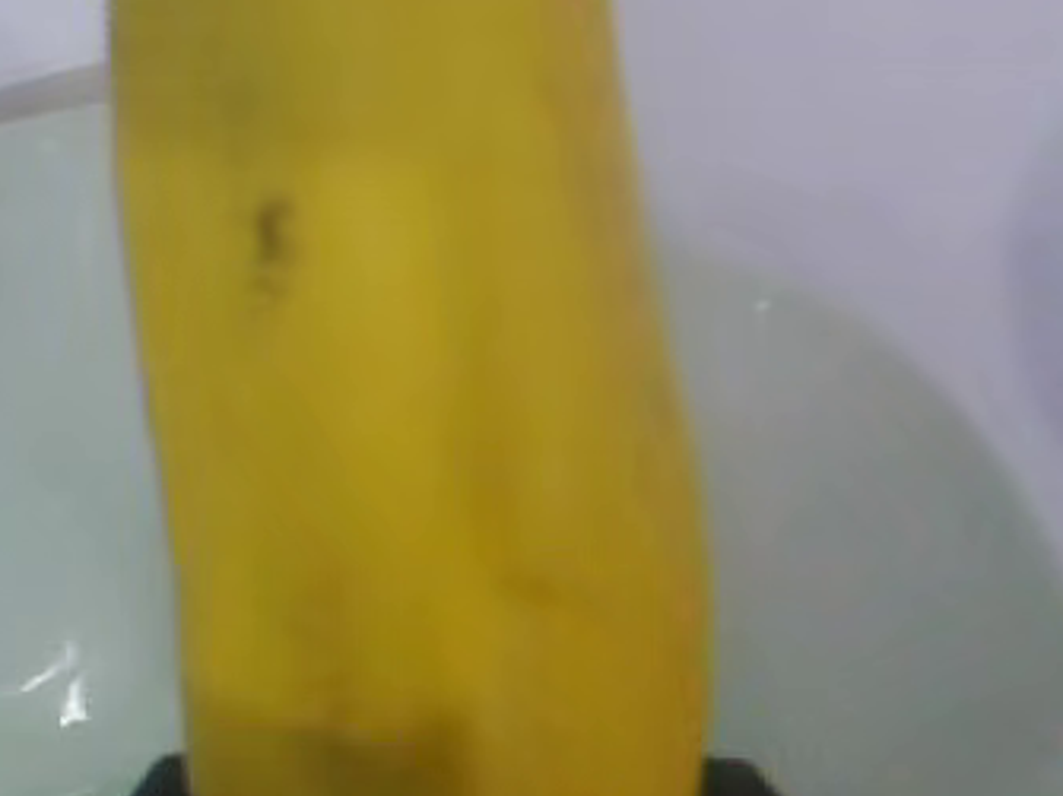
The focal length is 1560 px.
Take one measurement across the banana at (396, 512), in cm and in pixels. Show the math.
Actual size: about 3.5 cm
Endpoints: (168, 533), (693, 486)
Size in pixels = sqrt((693 - 168)^2 + (533 - 486)^2) = 527 px
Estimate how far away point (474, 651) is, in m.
0.093
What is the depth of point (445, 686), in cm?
9.3
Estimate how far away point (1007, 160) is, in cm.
22.2
